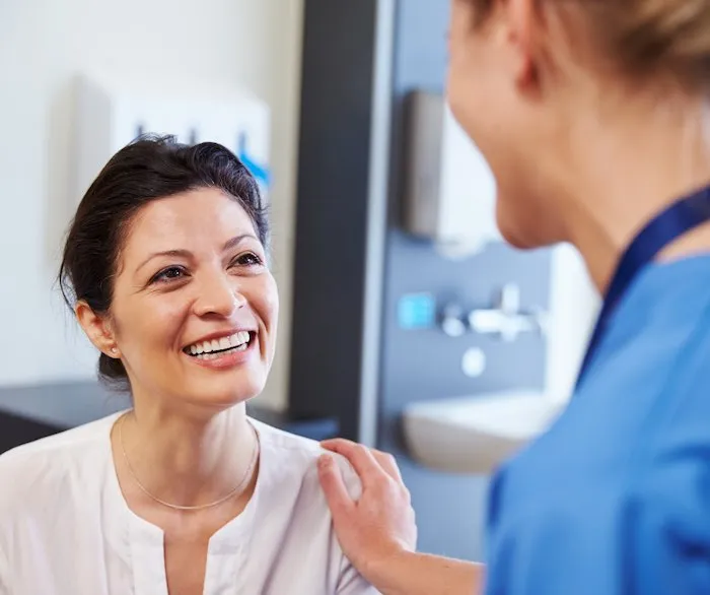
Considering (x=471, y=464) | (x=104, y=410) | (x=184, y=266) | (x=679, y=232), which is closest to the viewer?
(x=679, y=232)

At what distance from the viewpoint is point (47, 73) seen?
107 inches

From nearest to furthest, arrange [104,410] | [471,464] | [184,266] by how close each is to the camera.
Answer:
[184,266] → [104,410] → [471,464]

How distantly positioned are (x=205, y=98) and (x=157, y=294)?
58.4 inches

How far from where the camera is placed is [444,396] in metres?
3.48

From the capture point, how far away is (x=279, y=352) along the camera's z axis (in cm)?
338

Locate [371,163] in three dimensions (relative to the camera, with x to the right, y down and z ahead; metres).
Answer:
(0.05, -0.37, 3.21)

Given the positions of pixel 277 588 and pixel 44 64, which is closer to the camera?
pixel 277 588

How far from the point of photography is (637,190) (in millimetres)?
715

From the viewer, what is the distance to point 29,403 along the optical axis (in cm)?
256

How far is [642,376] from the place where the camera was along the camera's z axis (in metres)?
0.63

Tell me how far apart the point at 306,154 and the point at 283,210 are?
17 cm

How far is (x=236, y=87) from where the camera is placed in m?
3.11

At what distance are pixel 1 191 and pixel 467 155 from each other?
132 cm

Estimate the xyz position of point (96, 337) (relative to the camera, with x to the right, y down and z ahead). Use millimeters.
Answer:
(-376, 58, 1694)

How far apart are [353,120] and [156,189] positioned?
1689 mm

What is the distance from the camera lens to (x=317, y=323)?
10.9ft

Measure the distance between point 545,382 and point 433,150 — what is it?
0.98m

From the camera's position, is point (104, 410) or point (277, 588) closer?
point (277, 588)

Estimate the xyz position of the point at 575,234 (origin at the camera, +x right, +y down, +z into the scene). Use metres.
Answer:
(0.15, -0.04, 0.78)

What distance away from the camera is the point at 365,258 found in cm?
321

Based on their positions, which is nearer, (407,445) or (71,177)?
(71,177)

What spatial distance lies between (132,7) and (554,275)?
166cm
